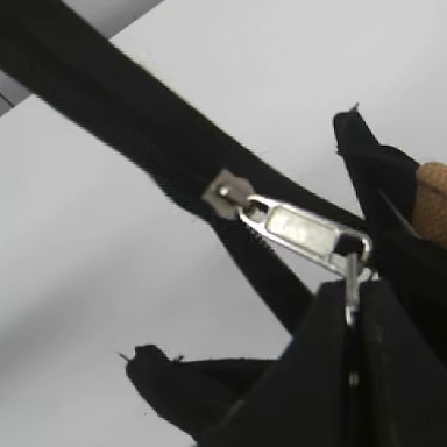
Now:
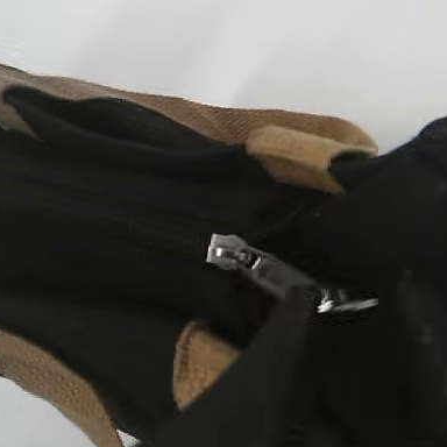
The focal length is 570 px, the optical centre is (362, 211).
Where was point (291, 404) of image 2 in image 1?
on the gripper
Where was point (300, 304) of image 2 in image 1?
on the gripper
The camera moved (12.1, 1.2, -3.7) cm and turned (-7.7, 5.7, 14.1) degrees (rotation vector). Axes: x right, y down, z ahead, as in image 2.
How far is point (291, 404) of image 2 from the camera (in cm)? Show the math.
Match in image 1: it moves with the camera, so can't triangulate
Depth by eye ≈ 7.6 cm
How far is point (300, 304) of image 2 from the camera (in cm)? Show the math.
Match in image 1: it moves with the camera, so can't triangulate
Depth by eye ≈ 10.6 cm
